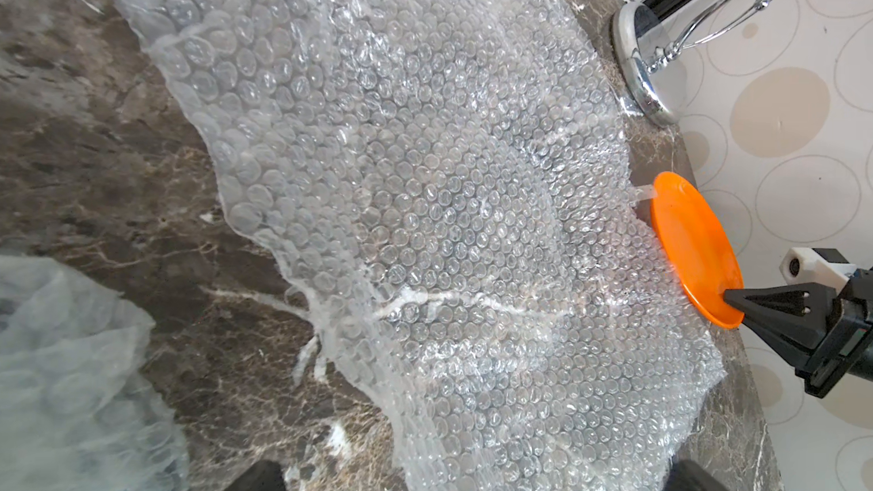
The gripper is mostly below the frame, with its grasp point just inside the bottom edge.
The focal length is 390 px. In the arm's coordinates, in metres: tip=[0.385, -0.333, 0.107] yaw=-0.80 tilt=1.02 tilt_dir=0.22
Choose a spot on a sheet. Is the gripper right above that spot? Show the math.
Sheet: pixel (433, 218)
Going straight down, the gripper lands at: (330, 455)
Error right in the image ≈ 0.044 m
Error up in the image ≈ 0.114 m
Image right, in the arm's axes = (cos(yaw), sin(yaw)) = (cos(-0.80), sin(-0.80)) = (0.697, -0.717)
Image up, in the arm's axes = (-sin(yaw), cos(yaw)) = (0.717, 0.697)
Move = error right × image right + error up × image up = 0.044 × (0.697, -0.717) + 0.114 × (0.717, 0.697) = (0.112, 0.048) m
Goal = tip + move = (0.385, -0.333) + (0.112, 0.048) = (0.497, -0.285) m
Distance to move = √(0.112² + 0.048²) = 0.122 m
Lined up (within 0.02 m)? 0.122 ≥ 0.02, so no
